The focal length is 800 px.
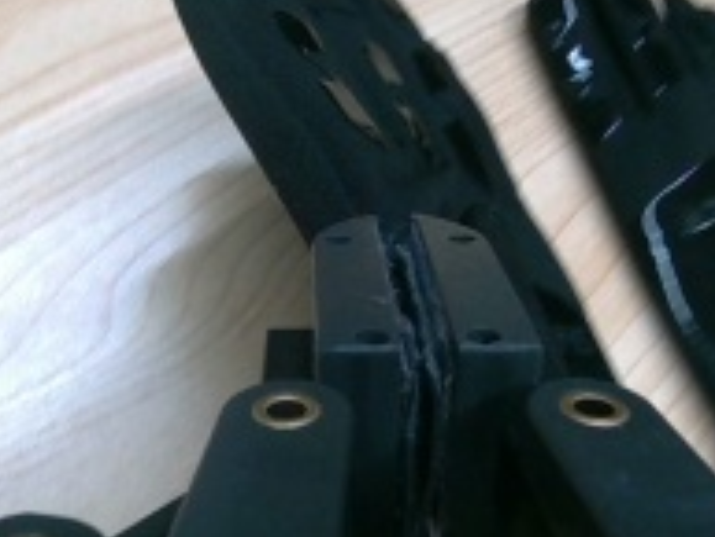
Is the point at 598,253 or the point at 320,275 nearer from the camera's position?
the point at 320,275

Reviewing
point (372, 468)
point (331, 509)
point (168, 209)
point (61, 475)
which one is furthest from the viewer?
point (168, 209)

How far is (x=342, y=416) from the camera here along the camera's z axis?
2.95 inches

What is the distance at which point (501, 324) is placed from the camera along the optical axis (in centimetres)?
8.6

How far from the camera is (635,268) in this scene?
7.97 inches

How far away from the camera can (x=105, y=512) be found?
5.53 inches

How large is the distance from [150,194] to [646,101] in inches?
5.24

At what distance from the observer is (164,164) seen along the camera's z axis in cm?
18.2

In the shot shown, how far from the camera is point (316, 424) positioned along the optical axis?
7.4cm

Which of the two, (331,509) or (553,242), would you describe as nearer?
(331,509)

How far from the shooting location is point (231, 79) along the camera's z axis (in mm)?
128

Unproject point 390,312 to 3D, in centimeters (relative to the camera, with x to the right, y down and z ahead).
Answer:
(0.4, 0.5, 8.8)

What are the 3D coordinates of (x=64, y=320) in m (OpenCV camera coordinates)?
(-0.058, 0.010, 0.157)

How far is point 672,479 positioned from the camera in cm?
6.6

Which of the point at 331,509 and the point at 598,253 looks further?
the point at 598,253

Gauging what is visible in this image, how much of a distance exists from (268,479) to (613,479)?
28mm

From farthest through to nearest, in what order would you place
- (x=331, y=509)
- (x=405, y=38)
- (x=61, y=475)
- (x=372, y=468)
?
(x=405, y=38), (x=61, y=475), (x=372, y=468), (x=331, y=509)

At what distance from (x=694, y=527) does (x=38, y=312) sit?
0.13 meters

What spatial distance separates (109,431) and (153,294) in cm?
3.1

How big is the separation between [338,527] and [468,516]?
30 millimetres

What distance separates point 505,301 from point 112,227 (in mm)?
106

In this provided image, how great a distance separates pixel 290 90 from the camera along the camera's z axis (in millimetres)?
135

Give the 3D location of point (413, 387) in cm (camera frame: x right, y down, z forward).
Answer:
(0.6, 1.3, 8.7)
